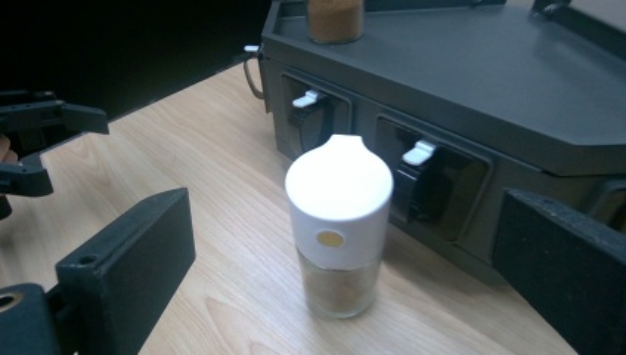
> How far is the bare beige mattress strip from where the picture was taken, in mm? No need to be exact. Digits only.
No bare beige mattress strip in view
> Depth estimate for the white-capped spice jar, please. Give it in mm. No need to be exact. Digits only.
175
